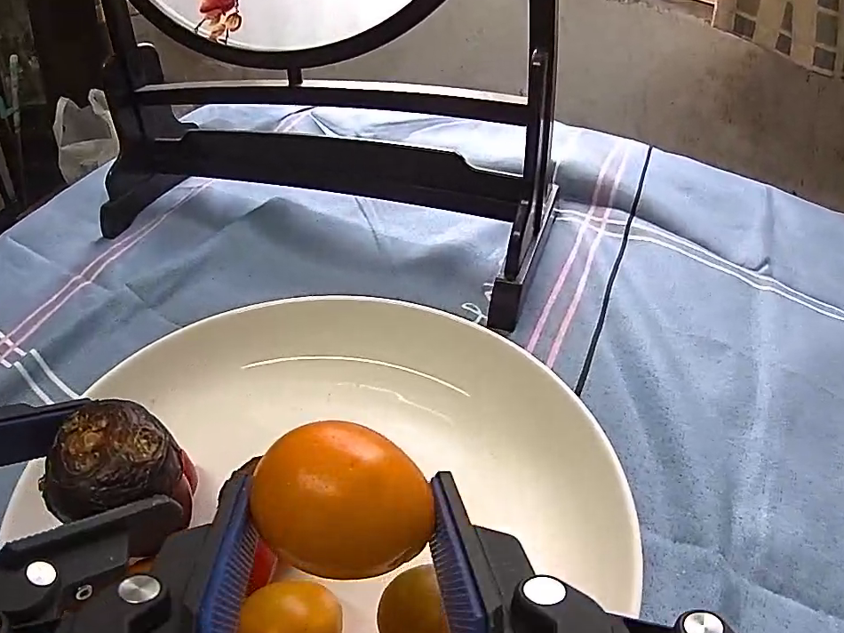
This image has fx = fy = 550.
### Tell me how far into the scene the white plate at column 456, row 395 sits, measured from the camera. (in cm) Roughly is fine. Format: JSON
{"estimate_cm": 25}

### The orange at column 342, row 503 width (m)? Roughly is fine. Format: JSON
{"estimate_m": 0.03}

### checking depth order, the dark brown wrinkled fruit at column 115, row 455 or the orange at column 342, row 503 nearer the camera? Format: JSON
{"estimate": "orange"}

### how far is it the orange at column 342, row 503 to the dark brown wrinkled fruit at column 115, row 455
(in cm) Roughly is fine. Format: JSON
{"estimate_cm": 8}

